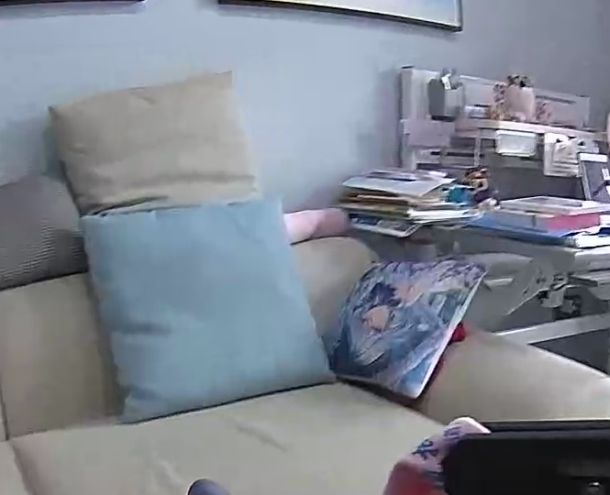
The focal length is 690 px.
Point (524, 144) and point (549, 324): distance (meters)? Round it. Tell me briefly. roughly 0.6 metres
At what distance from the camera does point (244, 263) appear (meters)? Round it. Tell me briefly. About 1.4 metres.
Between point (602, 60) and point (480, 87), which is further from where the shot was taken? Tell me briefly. Point (602, 60) is farther.
